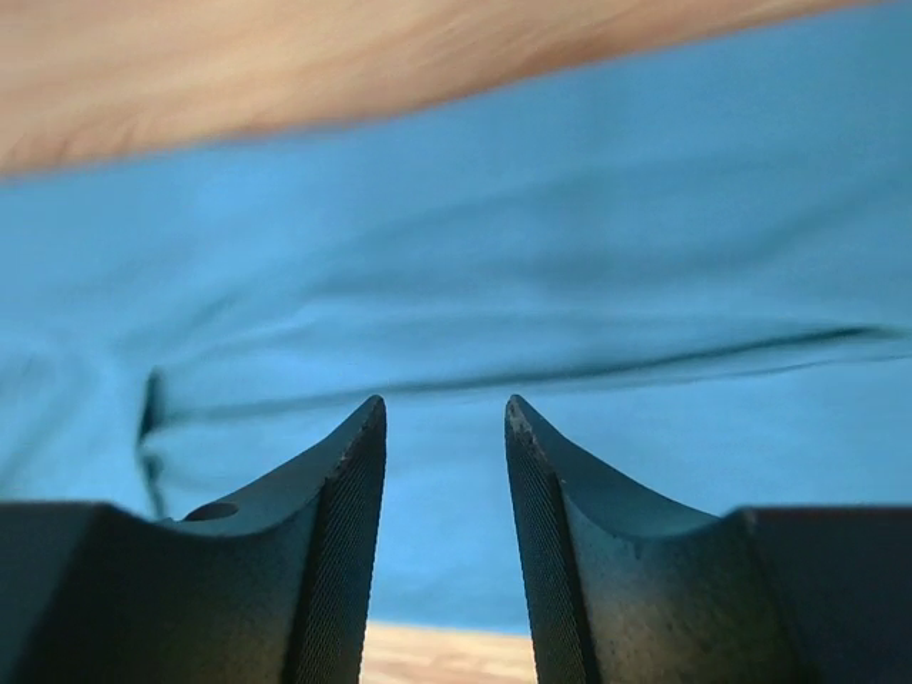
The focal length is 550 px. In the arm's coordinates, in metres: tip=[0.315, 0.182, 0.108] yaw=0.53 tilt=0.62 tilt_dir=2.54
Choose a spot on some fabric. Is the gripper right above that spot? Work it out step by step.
Fabric: at (657, 245)
Spot straight below the gripper: (511, 324)
Error right in the picture ≈ 0.055 m
Error up in the picture ≈ 0.034 m
Picture right, in the arm's axes = (cos(yaw), sin(yaw)) = (cos(0.53), sin(0.53)) = (0.863, 0.506)
Picture up, in the arm's axes = (-sin(yaw), cos(yaw)) = (-0.506, 0.863)
Move = error right * picture right + error up * picture up = 0.055 * (0.863, 0.506) + 0.034 * (-0.506, 0.863) = (0.030, 0.057) m
Goal = tip + move = (0.315, 0.182) + (0.030, 0.057) = (0.345, 0.239) m
Length of the move = sqrt(0.030^2 + 0.057^2) = 0.064 m
Lined up (within 0.02 m)? 0.064 >= 0.02, so no
